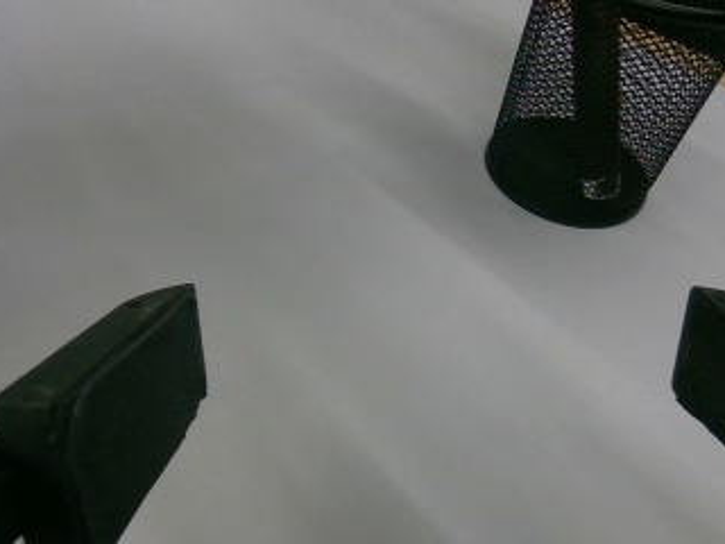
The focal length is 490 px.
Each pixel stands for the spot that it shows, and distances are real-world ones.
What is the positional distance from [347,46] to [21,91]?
0.602 ft

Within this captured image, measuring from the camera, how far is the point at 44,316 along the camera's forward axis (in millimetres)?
179

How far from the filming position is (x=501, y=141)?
229 mm

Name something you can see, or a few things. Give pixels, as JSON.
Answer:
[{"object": "mesh cup", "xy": [612, 107]}]

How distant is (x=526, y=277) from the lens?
0.663 feet

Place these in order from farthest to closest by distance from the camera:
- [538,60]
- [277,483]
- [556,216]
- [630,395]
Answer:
1. [556,216]
2. [538,60]
3. [630,395]
4. [277,483]

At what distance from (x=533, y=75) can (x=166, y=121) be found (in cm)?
18.0

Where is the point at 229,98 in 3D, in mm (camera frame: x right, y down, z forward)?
(-72, -95, 273)

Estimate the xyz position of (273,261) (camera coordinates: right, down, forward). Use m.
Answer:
(-0.035, -0.004, 0.200)

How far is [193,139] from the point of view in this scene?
0.814 feet

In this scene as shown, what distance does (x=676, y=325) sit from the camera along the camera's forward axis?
7.48 inches

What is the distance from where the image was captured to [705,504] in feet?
0.479

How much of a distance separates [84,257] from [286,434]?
0.358ft

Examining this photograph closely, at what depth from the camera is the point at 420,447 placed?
0.155m

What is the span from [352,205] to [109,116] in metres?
0.136

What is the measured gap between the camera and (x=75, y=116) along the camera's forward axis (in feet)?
0.836

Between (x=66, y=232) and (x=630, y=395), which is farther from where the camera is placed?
(x=66, y=232)

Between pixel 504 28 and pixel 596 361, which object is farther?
pixel 504 28
